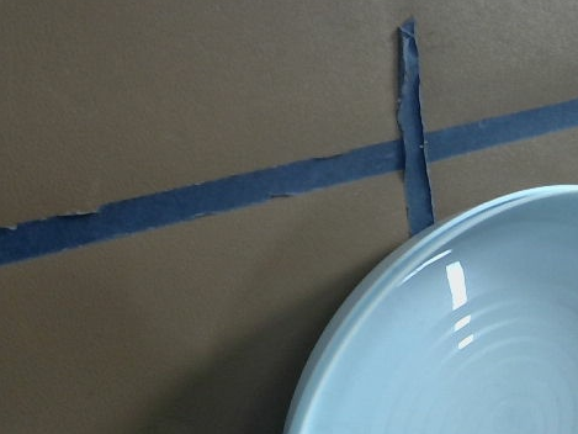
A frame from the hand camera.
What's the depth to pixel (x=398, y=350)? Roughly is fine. approx. 180 mm
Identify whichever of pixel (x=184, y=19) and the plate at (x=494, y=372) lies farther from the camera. the plate at (x=494, y=372)
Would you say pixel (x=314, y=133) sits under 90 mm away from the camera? no
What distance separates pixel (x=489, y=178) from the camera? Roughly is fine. approx. 197 mm
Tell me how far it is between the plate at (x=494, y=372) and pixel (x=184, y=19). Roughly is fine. approx. 146 mm
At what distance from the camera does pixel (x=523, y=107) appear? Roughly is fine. approx. 198 mm
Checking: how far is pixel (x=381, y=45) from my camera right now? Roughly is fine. approx. 175 mm
